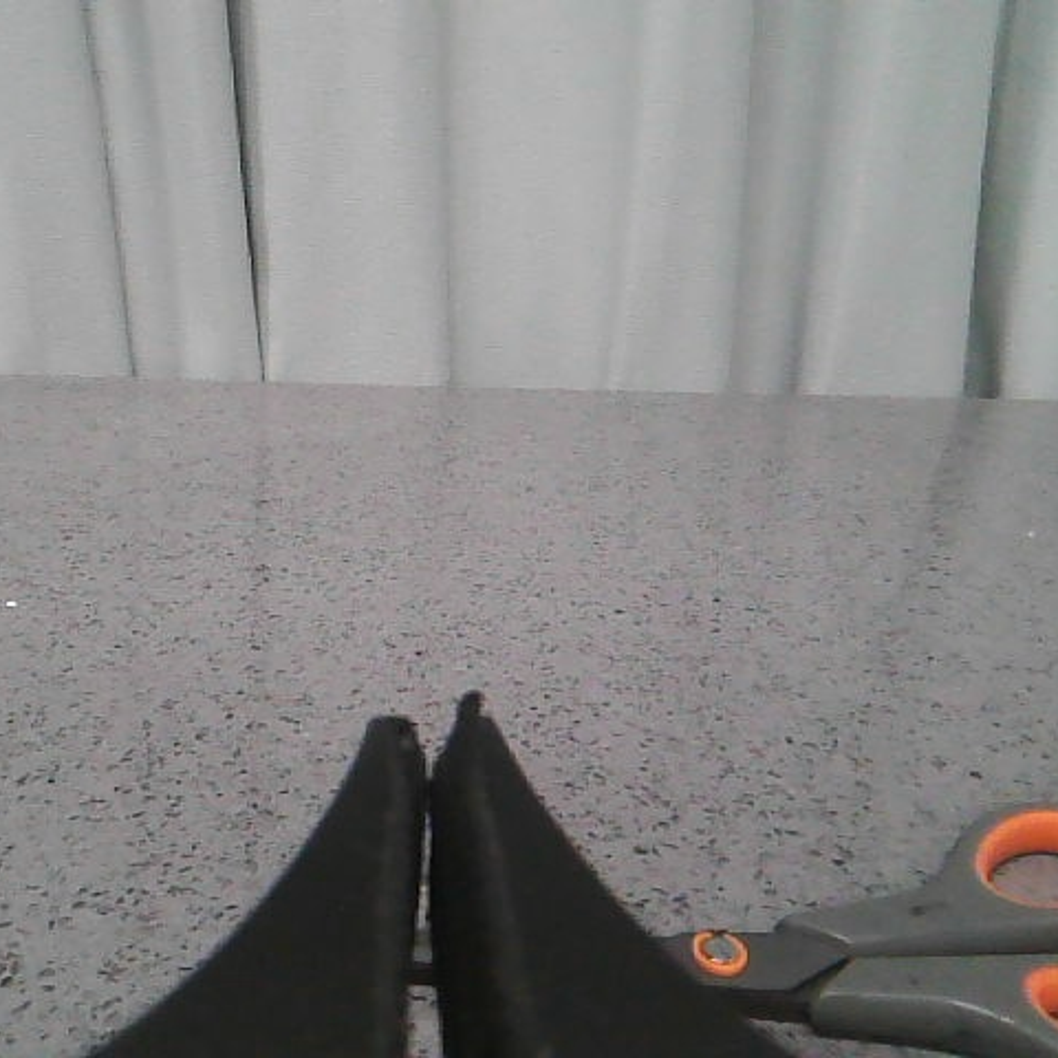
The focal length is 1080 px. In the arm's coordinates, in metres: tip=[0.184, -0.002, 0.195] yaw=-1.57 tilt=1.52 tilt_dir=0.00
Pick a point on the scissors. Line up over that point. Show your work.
Scissors: at (957, 968)
Going straight down, the gripper lands: below the image
Offset right in the image ≈ 0.105 m
Offset up in the image ≈ 0.062 m
Image right, in the arm's axes = (cos(yaw), sin(yaw)) = (cos(-1.57), sin(-1.57)) = (0.001, -1.000)
Image up, in the arm's axes = (-sin(yaw), cos(yaw)) = (1.000, 0.001)
Move = offset right * image right + offset up * image up = 0.105 * (0.001, -1.000) + 0.062 * (1.000, 0.001) = (0.062, -0.105) m
Target = tip + move = (0.184, -0.002) + (0.062, -0.105) = (0.246, -0.107) m
Length of the move = sqrt(0.062^2 + (-0.105)^2) = 0.122 m
Lined up already (within 0.02 m)? 0.122 >= 0.02, so no
